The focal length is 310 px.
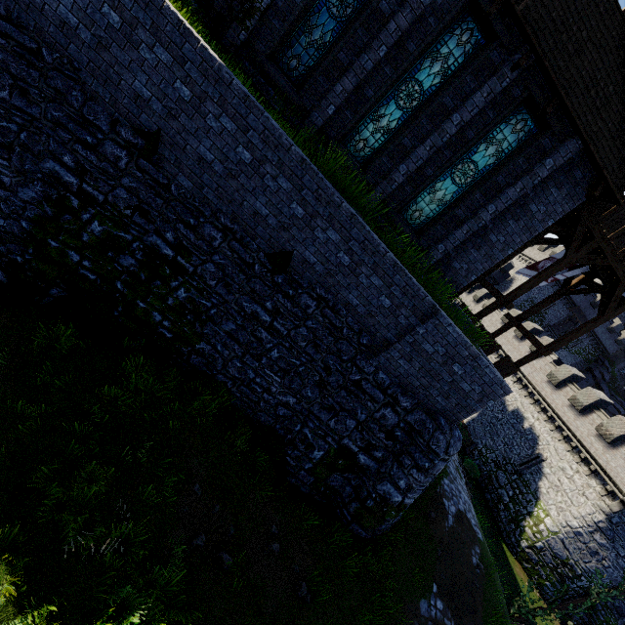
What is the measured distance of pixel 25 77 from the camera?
19.0 feet

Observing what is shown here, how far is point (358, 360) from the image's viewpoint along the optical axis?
8312 mm

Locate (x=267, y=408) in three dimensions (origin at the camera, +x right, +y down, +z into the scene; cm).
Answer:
(-125, 266, 863)

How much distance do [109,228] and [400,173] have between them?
8378 millimetres

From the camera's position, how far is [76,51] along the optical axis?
568cm

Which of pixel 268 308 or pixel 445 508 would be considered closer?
pixel 268 308

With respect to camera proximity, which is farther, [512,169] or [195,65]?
[512,169]

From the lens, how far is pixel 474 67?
29.0ft

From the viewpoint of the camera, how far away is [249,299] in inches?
299

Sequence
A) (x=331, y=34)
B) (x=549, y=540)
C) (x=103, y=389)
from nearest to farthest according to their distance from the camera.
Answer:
(x=103, y=389) → (x=331, y=34) → (x=549, y=540)

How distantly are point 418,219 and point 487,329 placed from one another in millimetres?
32253

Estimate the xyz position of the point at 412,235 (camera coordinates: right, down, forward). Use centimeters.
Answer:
(354, -271, 1106)

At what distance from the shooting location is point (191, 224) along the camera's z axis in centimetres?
689

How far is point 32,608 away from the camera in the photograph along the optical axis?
4.63 metres

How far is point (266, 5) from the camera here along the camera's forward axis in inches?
329

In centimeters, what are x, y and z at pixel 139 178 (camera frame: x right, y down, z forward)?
(-361, -280, 651)

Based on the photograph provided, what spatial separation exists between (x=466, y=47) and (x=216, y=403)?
475 inches

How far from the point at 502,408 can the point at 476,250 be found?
996 inches

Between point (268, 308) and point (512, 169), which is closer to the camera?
point (268, 308)

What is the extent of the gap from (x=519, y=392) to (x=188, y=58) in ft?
116

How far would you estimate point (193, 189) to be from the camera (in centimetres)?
669

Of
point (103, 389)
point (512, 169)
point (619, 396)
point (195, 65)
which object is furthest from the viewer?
point (619, 396)

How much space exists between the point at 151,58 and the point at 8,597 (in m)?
9.01
